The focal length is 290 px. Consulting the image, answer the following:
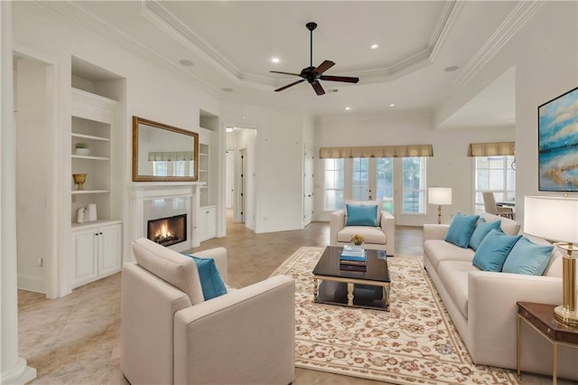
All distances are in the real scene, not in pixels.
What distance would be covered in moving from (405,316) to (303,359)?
115 cm

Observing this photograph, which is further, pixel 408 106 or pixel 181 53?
pixel 408 106

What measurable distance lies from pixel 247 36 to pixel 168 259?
11.5 ft

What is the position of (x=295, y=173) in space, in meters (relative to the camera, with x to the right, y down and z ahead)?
(0.17, -0.48, 7.30)

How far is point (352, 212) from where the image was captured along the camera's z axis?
5020 mm

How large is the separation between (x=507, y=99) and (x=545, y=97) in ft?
8.64

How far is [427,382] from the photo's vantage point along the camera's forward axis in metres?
1.81

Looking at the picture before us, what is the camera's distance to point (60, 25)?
313cm

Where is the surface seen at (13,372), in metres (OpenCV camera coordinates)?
(-1.68, 1.10, 1.79)

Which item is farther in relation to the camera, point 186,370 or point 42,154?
point 42,154

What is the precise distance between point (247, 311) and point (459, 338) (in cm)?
184

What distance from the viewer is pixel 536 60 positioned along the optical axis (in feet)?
9.25

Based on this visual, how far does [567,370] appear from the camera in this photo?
180cm

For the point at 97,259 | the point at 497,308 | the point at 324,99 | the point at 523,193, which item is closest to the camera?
the point at 497,308

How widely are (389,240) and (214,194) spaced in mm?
3710

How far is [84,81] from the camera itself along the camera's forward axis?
13.2 feet

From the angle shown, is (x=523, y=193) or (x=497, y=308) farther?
(x=523, y=193)

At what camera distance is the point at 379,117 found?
320 inches

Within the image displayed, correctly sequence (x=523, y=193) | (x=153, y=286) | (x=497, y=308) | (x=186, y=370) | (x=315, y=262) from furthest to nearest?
(x=315, y=262) → (x=523, y=193) → (x=497, y=308) → (x=153, y=286) → (x=186, y=370)

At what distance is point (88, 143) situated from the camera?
407cm

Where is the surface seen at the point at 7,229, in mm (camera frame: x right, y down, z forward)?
(-1697, 221, 1766)

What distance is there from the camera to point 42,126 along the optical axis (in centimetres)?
314

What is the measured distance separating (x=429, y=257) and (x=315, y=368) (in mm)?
2280
